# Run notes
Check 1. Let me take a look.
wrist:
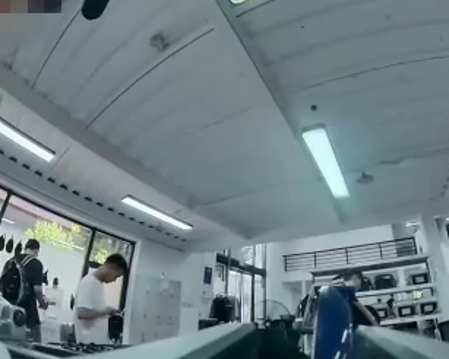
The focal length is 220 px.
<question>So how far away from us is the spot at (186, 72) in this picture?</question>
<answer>1.77 meters</answer>
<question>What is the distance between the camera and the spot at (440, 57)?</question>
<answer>1.08 meters</answer>
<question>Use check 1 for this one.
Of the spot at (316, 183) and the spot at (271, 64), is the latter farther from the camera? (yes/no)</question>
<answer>no</answer>
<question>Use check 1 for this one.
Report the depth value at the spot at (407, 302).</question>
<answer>1.86 meters</answer>
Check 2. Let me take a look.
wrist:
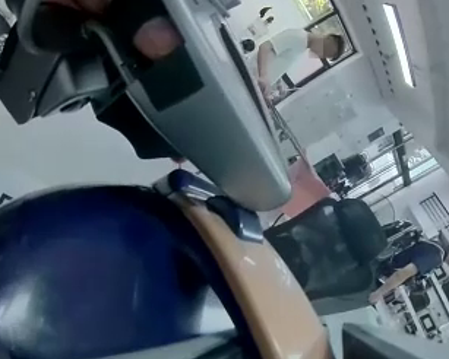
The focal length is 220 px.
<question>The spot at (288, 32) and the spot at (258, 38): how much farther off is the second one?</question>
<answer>1.64 meters</answer>
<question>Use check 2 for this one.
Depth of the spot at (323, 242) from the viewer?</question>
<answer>0.91 meters</answer>
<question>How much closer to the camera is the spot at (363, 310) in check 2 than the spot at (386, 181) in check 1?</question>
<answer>0.85 meters</answer>
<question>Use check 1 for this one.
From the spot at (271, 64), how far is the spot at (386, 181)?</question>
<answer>2.15 meters</answer>
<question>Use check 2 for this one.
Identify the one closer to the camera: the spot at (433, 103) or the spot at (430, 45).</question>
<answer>the spot at (430, 45)</answer>
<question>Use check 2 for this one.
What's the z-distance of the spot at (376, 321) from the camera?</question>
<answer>1.45 meters</answer>
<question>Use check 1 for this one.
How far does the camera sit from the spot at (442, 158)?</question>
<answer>1.82 meters</answer>
